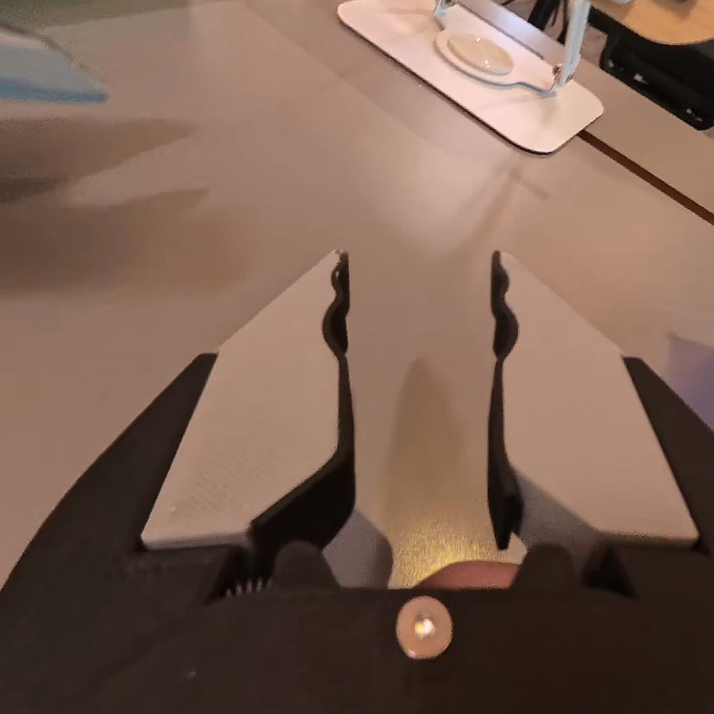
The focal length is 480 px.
**Question:** Which of the spot at [547, 461] and the spot at [34, 209] is at the front, depth-wise? Answer in a sentence.
**Answer:** I'd say the spot at [547, 461].

**Question:** I want to know how far the spot at [547, 461] is from the spot at [239, 598]. Use metres. Answer in a sentence.
**Answer:** They're about 0.045 metres apart.

**Question:** Which is closer to the camera if you compare the spot at [357, 544] and the spot at [179, 5]? Answer in a sentence.
**Answer:** The spot at [357, 544] is the nearer one.

**Question:** What's the camera's distance to the spot at [518, 339] (metres)? Tell me briefly.
**Answer:** Estimated at 0.094 metres.

**Question:** Tell me: the spot at [239, 598] or the spot at [558, 52], which is nearer the camera? Tell me briefly.
**Answer:** Looks like the spot at [239, 598].

